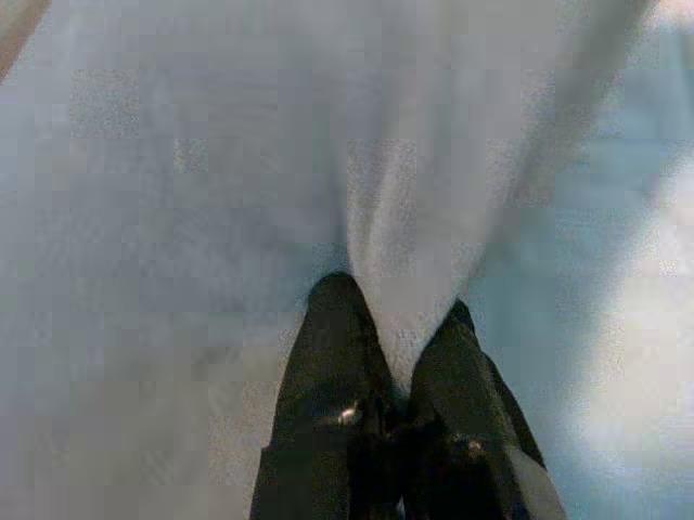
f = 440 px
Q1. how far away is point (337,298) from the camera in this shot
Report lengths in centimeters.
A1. Looks like 7.4 cm.

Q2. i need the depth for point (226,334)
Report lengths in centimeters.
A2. 9.2 cm, roughly.

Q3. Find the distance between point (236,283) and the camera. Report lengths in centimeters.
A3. Estimated at 9.1 cm.

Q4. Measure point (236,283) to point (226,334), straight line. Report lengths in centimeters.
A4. ~1.1 cm

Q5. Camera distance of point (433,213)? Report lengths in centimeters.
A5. It's roughly 7.5 cm from the lens.

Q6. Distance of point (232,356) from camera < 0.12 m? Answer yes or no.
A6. Yes.

